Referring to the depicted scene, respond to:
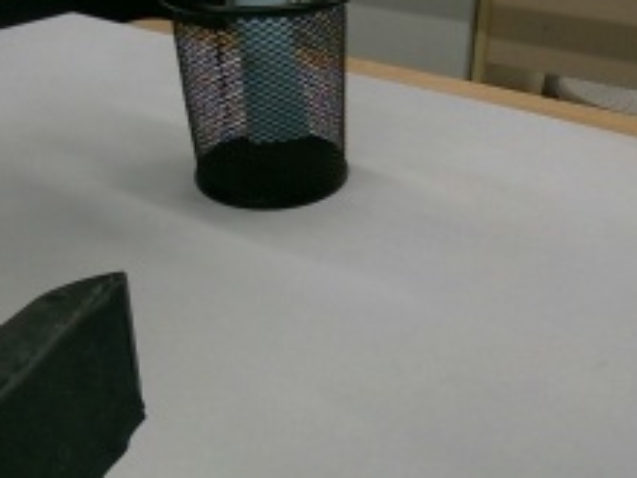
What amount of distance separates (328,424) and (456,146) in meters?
0.229

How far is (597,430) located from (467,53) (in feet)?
4.675

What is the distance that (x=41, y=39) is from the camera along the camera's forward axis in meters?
0.591

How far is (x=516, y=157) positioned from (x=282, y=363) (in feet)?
0.691

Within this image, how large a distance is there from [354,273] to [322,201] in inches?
2.61

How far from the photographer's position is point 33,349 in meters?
0.069

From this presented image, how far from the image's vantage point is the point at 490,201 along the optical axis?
12.64 inches

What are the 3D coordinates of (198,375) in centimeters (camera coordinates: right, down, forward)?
(-4.1, 4.7, 22.0)

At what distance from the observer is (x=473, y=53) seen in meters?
1.498

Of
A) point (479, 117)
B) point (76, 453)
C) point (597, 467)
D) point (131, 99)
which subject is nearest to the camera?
point (76, 453)

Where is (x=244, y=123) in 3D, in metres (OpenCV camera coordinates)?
(-0.033, -0.053, 0.296)

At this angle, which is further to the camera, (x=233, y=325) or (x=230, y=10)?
(x=230, y=10)

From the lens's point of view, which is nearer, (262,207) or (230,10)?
(230,10)

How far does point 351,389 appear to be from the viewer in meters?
0.211

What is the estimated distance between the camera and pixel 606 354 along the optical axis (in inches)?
8.71

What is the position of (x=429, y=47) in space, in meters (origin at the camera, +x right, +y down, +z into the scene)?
(0.277, -0.469, 1.544)

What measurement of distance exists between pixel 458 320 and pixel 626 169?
176 mm

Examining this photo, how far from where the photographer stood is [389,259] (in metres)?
0.277

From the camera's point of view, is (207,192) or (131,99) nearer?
(207,192)

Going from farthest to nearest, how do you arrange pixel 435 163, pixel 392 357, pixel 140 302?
pixel 435 163, pixel 140 302, pixel 392 357

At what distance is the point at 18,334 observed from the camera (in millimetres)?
72

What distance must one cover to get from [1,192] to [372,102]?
23.8 cm

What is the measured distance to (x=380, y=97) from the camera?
0.453m
